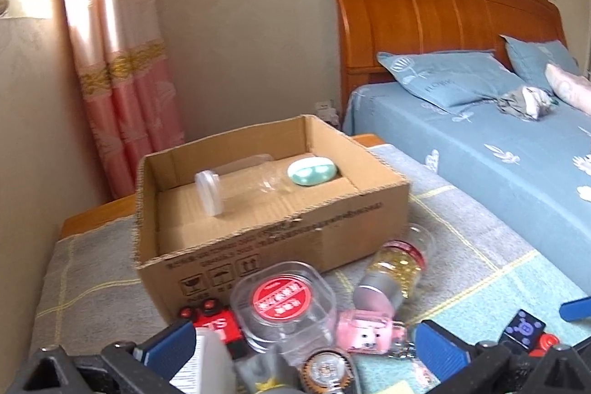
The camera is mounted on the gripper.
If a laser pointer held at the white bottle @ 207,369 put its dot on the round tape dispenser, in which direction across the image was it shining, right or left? right
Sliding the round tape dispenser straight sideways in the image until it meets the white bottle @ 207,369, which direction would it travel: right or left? left
